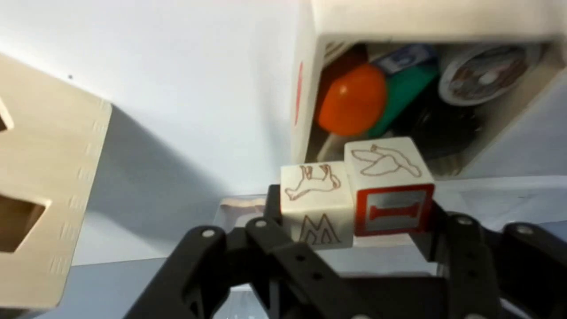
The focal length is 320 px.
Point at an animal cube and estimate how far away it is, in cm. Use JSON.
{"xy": [392, 186], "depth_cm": 12.5}
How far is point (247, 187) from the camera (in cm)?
37.8
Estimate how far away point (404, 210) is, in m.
0.133
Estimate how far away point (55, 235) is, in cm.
18.5
